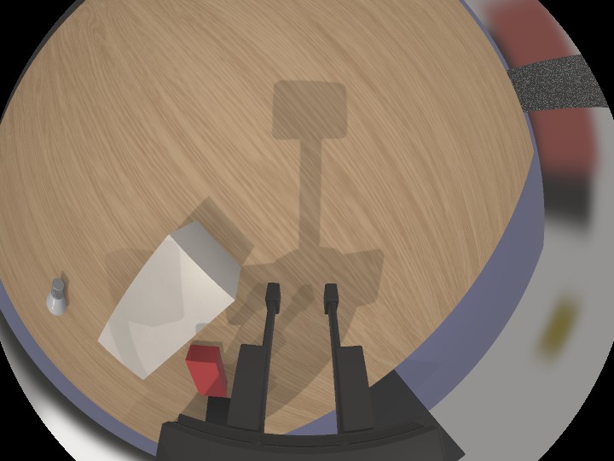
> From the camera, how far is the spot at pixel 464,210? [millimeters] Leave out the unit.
193
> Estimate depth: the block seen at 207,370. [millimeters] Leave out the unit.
132
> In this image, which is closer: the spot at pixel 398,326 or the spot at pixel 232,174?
spot at pixel 232,174
